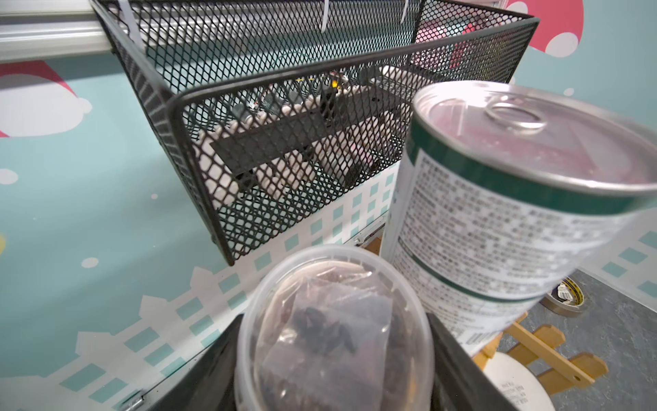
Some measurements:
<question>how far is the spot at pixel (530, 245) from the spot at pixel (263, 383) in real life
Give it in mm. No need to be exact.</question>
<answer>87</answer>
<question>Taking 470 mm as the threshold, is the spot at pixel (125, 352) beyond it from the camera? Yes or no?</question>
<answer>No</answer>
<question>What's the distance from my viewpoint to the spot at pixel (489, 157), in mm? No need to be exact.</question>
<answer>61</answer>
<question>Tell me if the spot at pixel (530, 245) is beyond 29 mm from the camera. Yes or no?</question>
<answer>Yes</answer>
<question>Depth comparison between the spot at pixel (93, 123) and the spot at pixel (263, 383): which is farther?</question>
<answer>spot at pixel (93, 123)</answer>
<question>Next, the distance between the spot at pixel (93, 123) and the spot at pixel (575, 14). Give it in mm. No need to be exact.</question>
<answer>744</answer>
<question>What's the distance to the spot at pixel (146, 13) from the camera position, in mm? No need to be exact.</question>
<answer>150</answer>
